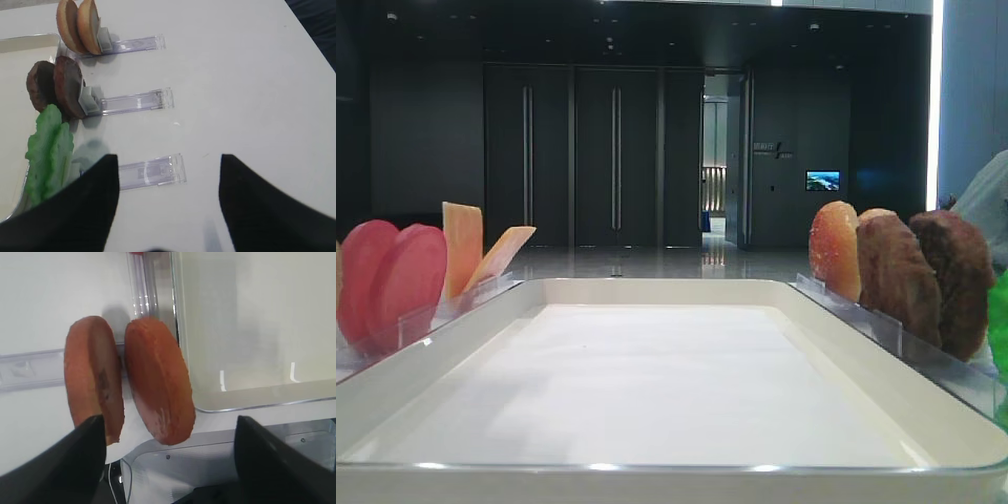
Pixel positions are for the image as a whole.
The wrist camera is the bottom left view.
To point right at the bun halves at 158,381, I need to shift 7 millimetres to the left and 2 millimetres up.
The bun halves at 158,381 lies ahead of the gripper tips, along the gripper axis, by 46 millimetres.
